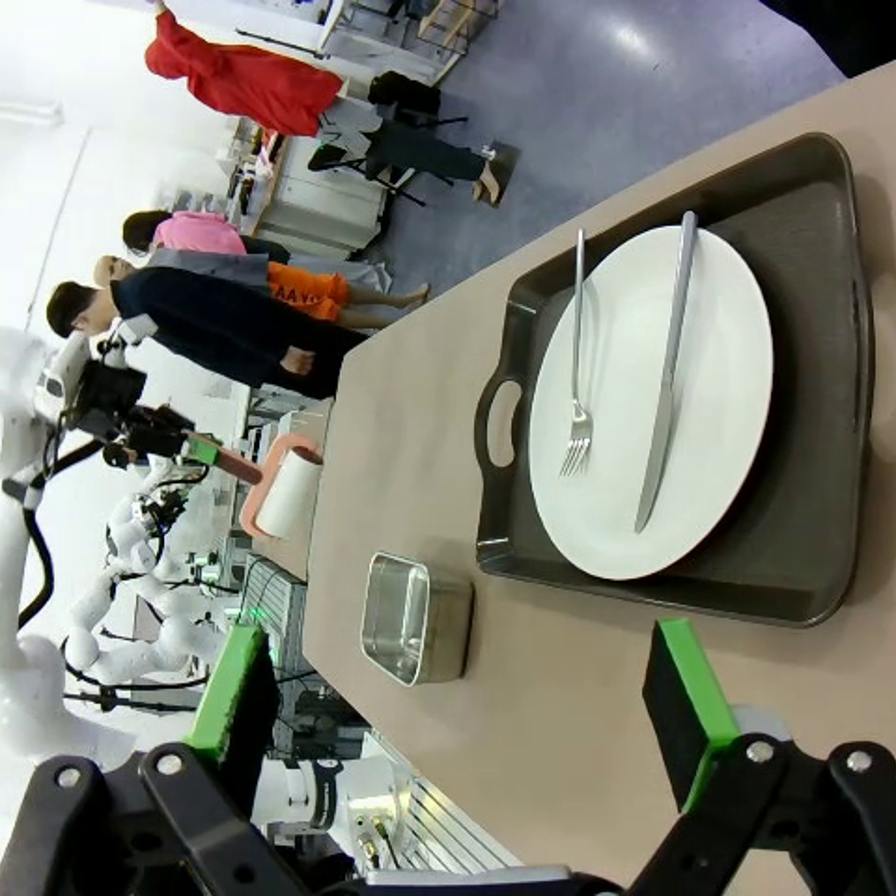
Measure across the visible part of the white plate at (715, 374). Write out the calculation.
True size ≈ 25.6 cm
Edge pixels: (593, 575), (708, 232)
Size in the image = √((708 - 593)² + (575 - 232)²) = 362 px
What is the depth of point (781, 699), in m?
0.341
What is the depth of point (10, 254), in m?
3.802
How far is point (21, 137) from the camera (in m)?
3.795
